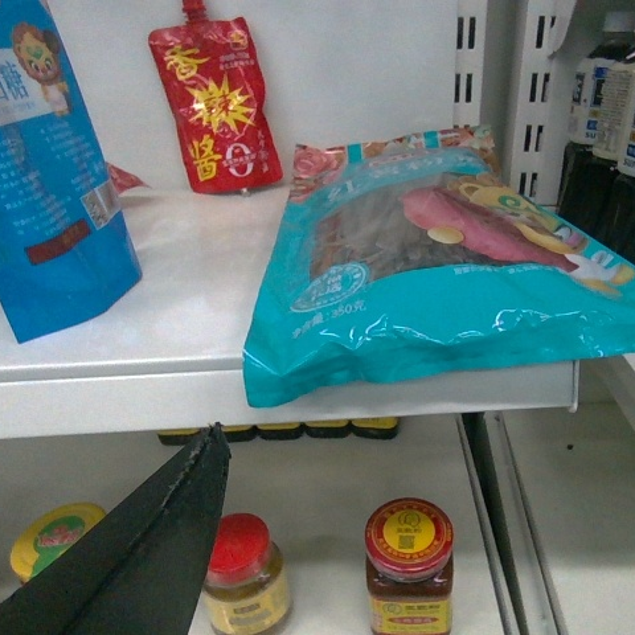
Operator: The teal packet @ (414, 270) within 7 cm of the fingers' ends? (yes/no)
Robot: No
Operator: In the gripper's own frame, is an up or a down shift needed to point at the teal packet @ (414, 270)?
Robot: Down
